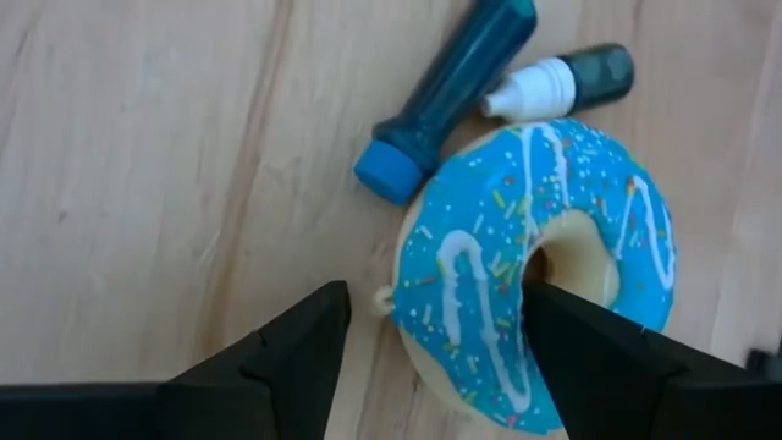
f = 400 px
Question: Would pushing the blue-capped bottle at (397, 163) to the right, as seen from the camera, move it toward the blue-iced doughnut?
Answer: yes

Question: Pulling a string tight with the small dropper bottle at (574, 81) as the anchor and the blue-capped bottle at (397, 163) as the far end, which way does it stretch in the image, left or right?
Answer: left

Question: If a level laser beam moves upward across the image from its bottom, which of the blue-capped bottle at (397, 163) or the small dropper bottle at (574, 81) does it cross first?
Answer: the blue-capped bottle

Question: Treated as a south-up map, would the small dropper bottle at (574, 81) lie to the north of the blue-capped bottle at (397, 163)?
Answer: no

